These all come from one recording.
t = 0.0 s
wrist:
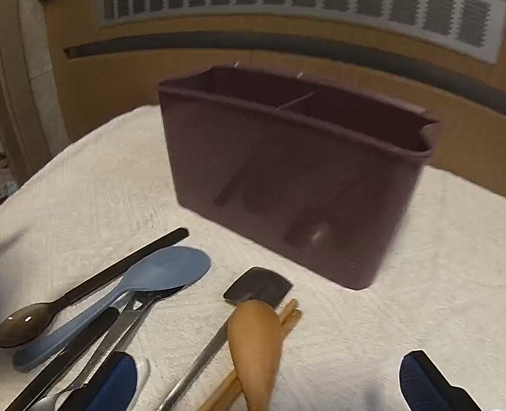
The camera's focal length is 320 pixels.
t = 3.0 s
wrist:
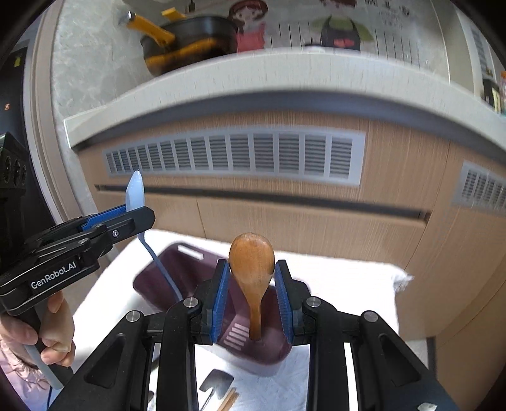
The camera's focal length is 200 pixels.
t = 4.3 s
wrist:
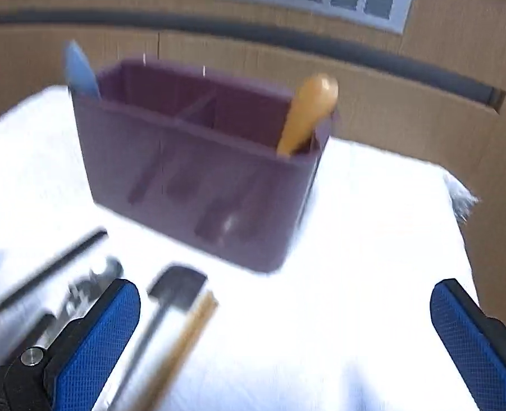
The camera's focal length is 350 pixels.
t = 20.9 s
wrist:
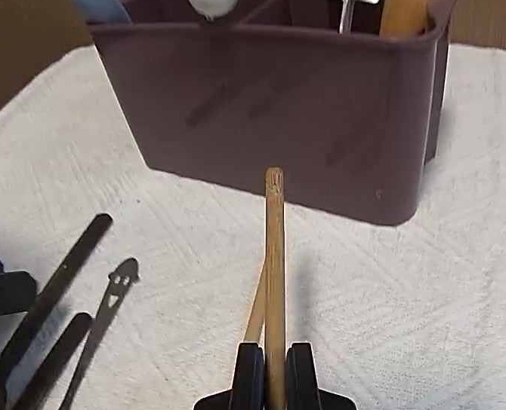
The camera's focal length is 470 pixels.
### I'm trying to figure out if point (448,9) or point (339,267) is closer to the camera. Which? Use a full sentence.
Comparing point (448,9) and point (339,267), the smaller distance from the camera belongs to point (448,9).

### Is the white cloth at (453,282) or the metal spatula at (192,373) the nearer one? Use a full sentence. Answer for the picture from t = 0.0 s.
Of the white cloth at (453,282) and the metal spatula at (192,373), the lower depth value goes to the metal spatula.

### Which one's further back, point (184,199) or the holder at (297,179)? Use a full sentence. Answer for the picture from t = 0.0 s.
For point (184,199) versus the holder at (297,179), the deeper object is point (184,199).

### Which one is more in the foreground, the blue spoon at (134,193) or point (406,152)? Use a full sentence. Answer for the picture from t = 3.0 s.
Out of the blue spoon at (134,193) and point (406,152), closest to the camera is the blue spoon at (134,193).

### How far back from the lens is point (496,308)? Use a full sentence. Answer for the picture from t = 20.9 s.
Point (496,308) sits 0.184 meters from the camera.

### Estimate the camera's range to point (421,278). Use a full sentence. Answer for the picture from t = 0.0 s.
Along the camera's viewing axis, point (421,278) is 0.204 meters out.

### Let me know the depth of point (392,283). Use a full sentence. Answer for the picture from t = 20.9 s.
The range from the camera to point (392,283) is 0.206 meters.

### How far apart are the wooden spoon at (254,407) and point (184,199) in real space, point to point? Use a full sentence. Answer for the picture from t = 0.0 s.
The 3D distance between the wooden spoon at (254,407) and point (184,199) comes to 0.174 meters.

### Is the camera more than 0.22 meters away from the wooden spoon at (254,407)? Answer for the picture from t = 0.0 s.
nope

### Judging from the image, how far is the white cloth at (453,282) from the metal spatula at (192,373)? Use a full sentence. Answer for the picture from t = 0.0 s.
A string stretched from the white cloth at (453,282) to the metal spatula at (192,373) would measure 0.193 meters.

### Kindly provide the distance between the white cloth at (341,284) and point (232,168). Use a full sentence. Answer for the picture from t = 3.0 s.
A straight line from the white cloth at (341,284) to point (232,168) would be 0.265 meters long.

